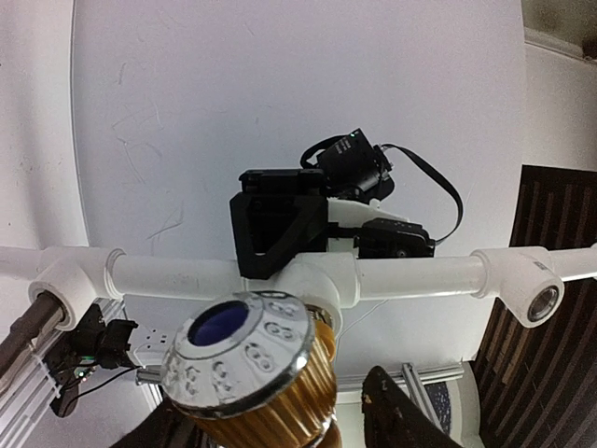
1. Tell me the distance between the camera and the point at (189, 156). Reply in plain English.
The image puts the point at (189, 156) at a depth of 58.6 cm.
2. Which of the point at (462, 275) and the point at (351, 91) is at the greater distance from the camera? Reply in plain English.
Looking at the point at (462, 275) and the point at (351, 91), the one further back is the point at (351, 91).
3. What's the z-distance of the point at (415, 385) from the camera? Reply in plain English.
The distance from the camera to the point at (415, 385) is 66.8 cm.
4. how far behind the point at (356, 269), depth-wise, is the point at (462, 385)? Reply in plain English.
The depth gap between the point at (356, 269) and the farther point at (462, 385) is 194.4 cm.
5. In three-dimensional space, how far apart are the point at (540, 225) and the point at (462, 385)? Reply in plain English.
Going straight from the point at (540, 225) to the point at (462, 385) covers 144.9 cm.
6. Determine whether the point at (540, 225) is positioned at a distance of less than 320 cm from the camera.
yes
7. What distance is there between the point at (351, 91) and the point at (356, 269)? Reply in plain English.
In the real scene, the point at (351, 91) and the point at (356, 269) are separated by 45.7 cm, point to point.
